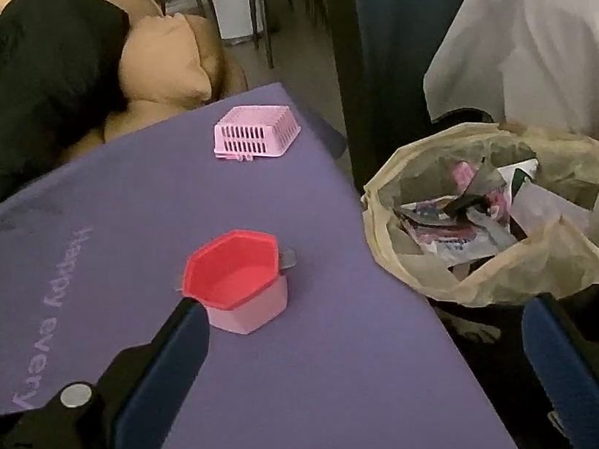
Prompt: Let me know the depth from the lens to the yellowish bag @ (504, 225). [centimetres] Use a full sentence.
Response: The distance between the lens and the yellowish bag @ (504, 225) is 33.6 centimetres.

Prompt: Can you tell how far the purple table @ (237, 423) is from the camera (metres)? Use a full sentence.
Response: In this image, the depth of the purple table @ (237, 423) is roughly 0.216 metres.

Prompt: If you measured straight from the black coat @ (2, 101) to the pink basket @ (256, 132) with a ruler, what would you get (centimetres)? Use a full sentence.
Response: From the black coat @ (2, 101) to the pink basket @ (256, 132) it is 56.3 centimetres.

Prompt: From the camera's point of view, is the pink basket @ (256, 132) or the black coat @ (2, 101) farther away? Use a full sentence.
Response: Measured from the camera, the farther of the black coat @ (2, 101) and the pink basket @ (256, 132) is the black coat.

